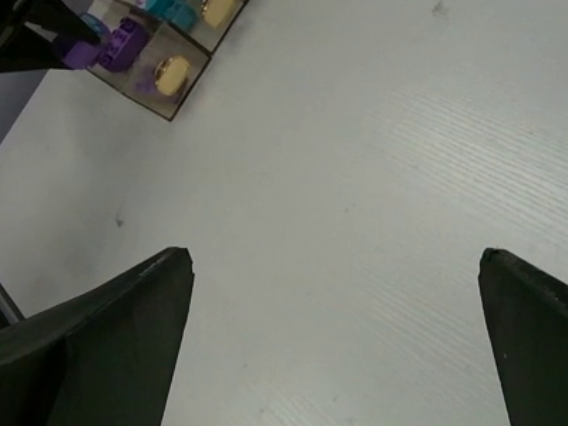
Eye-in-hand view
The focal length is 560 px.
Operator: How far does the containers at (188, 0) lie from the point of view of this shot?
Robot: 52.0 cm.
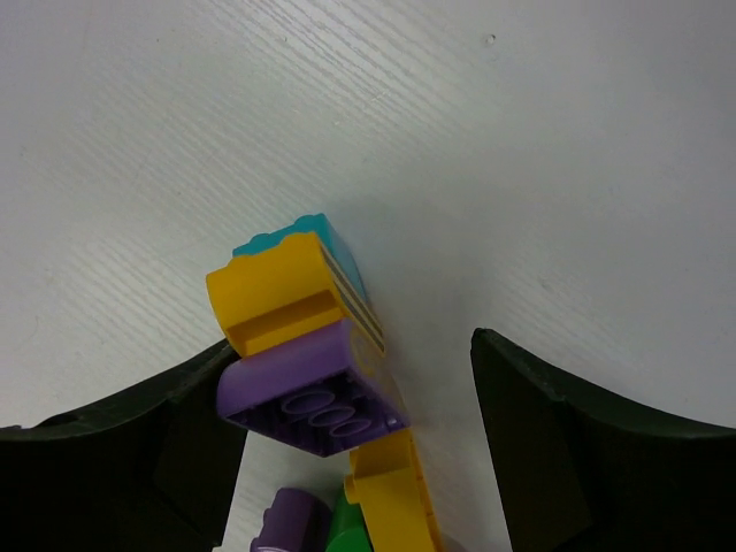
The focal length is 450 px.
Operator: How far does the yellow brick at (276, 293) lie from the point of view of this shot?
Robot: 11.1 cm.
